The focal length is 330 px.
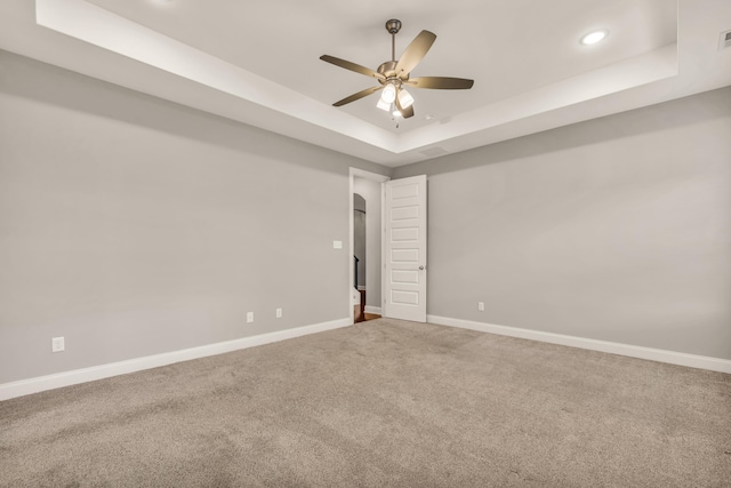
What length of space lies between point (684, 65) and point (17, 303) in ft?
19.8

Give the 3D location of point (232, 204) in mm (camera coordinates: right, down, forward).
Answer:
(-1619, -486, 3977)

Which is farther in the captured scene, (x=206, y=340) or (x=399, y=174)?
(x=399, y=174)

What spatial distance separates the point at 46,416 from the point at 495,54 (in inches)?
187

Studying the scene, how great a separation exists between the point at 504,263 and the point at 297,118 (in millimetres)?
3458

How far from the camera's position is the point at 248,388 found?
2.85 m

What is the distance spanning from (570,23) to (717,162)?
2.20 meters

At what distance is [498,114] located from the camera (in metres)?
4.18

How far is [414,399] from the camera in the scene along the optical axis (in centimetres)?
262

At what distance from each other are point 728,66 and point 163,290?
18.9 feet

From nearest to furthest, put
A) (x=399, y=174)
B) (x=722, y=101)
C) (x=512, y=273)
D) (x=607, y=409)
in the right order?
(x=607, y=409) < (x=722, y=101) < (x=512, y=273) < (x=399, y=174)

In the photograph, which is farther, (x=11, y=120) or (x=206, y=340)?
(x=206, y=340)

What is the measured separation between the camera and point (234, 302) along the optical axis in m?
3.96

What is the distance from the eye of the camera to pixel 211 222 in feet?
12.4

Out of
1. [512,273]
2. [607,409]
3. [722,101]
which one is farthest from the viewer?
[512,273]

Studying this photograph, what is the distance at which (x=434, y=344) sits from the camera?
4.22m

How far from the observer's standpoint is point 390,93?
104 inches

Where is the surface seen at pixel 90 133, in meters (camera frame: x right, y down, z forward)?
(-2.55, -1.03, 3.04)

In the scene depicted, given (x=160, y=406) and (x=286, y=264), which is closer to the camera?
(x=160, y=406)

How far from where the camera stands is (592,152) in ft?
13.2

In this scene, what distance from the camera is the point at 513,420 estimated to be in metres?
2.32

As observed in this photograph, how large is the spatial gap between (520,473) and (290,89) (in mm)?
4089

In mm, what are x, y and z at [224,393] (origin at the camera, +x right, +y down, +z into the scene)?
(-1179, 1251, 2732)
